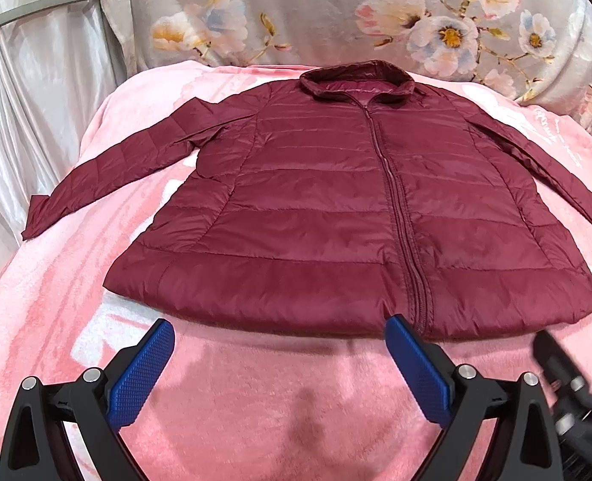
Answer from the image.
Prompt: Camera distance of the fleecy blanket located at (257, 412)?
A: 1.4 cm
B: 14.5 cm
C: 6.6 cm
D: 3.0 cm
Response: B

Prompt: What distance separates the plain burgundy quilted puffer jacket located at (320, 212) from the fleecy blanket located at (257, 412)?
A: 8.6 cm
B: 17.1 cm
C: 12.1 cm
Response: B

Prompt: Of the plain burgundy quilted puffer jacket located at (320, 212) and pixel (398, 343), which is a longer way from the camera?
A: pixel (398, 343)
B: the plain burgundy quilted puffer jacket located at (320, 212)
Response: B

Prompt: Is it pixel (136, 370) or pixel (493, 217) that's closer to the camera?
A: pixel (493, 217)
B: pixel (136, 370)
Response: B

